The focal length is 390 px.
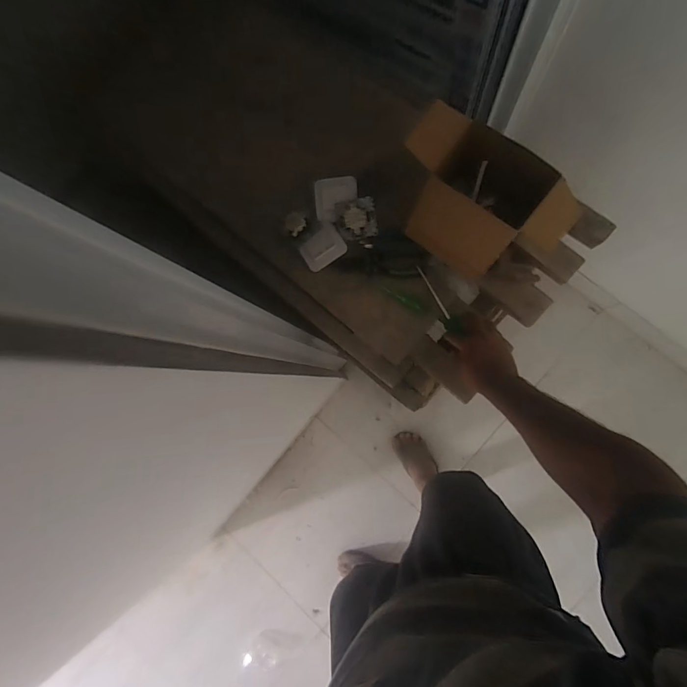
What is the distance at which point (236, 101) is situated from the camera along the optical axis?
0.784m

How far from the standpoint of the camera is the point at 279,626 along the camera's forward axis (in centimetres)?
128.1

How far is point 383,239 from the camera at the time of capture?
2.330ft

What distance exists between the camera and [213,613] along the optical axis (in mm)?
1304

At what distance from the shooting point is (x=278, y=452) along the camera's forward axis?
1.362 metres

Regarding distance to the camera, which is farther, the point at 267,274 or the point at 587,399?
the point at 587,399

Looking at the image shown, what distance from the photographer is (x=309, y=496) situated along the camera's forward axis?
133.1 cm

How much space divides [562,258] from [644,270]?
667mm

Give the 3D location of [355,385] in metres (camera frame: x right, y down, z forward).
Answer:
(0.042, 0.147, 1.365)

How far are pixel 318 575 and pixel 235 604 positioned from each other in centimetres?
30.2

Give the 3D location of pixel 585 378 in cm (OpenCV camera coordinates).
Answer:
(76.5, 10.9, 124.4)

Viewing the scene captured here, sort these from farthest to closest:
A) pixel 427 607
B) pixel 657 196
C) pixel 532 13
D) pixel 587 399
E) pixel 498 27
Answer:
pixel 587 399
pixel 657 196
pixel 498 27
pixel 532 13
pixel 427 607

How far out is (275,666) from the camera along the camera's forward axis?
1.267 metres

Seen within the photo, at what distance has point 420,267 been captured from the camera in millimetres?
696

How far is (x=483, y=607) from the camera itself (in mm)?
379

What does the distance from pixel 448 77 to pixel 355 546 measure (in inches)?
50.58

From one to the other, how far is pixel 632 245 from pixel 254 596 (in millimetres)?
1604

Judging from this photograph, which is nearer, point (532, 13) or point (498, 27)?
point (532, 13)

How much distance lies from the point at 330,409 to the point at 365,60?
99.5 cm

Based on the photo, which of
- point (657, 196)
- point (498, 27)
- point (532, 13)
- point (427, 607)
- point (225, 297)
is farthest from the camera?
point (657, 196)

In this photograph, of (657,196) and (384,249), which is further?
(657,196)

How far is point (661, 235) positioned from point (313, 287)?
97.9 cm

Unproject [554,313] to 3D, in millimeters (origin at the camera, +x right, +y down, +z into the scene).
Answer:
(663, -93, 1237)
